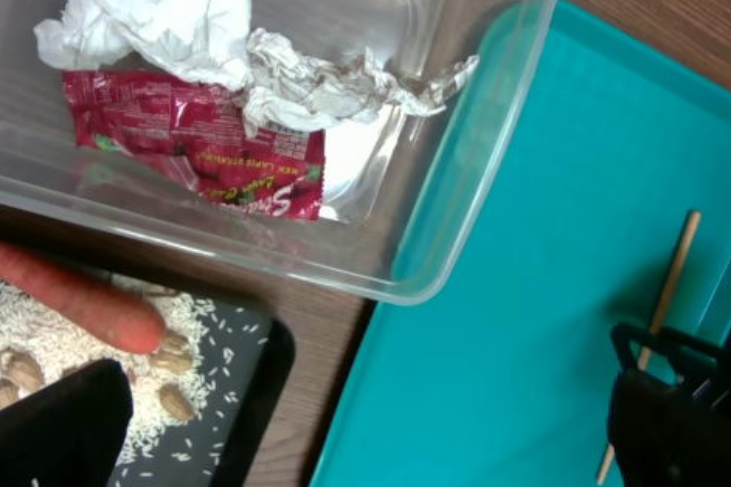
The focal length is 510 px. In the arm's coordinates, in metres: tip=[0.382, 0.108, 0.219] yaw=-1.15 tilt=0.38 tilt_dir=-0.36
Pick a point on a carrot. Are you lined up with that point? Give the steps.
Carrot: pixel (115, 315)
Where the gripper would land: (276, 210)
Error right in the picture: about -0.085 m
Error up in the picture: about -0.057 m
Picture right, in the arm's axes = (cos(yaw), sin(yaw)) = (cos(-1.15), sin(-1.15)) = (0.408, -0.913)
Picture up, in the arm's axes = (-sin(yaw), cos(yaw)) = (0.913, 0.408)
Move = error right * picture right + error up * picture up = -0.085 * (0.408, -0.913) + (-0.057) * (0.913, 0.408) = (-0.087, 0.054) m
Goal = tip + move = (0.382, 0.108) + (-0.087, 0.054) = (0.295, 0.162) m
Distance to move = sqrt((-0.087)^2 + 0.054^2) = 0.102 m
Lined up (within 0.02 m)? 0.102 >= 0.02, so no
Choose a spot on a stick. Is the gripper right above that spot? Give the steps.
Stick: pixel (688, 233)
Where the gripper would land: (276, 210)
Error right in the picture: about 0.325 m
Error up in the picture: about -0.038 m
Picture right, in the arm's axes = (cos(yaw), sin(yaw)) = (cos(-1.15), sin(-1.15)) = (0.408, -0.913)
Picture up, in the arm's axes = (-sin(yaw), cos(yaw)) = (0.913, 0.408)
Move = error right * picture right + error up * picture up = 0.325 * (0.408, -0.913) + (-0.038) * (0.913, 0.408) = (0.098, -0.312) m
Goal = tip + move = (0.382, 0.108) + (0.098, -0.312) = (0.480, -0.204) m
Distance to move = sqrt(0.098^2 + (-0.312)^2) = 0.327 m
Lined up (within 0.02 m)? 0.327 >= 0.02, so no
